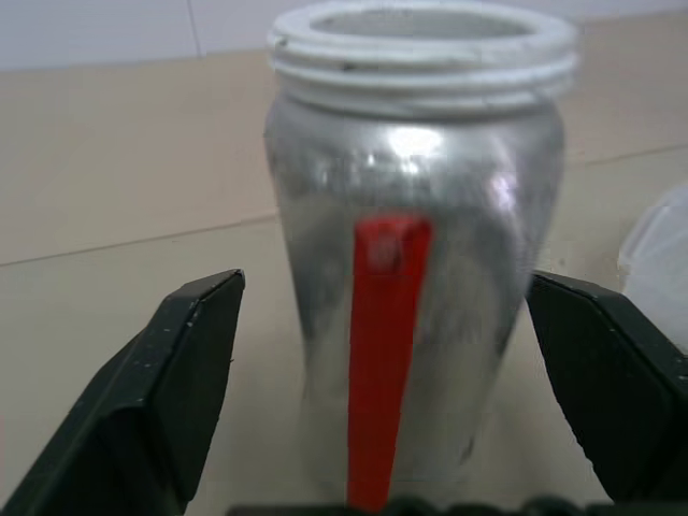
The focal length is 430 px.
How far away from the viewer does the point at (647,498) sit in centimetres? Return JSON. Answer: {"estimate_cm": 6.2}
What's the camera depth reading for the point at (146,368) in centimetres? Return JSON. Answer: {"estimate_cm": 6.1}
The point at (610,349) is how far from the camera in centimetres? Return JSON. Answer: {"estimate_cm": 6.9}
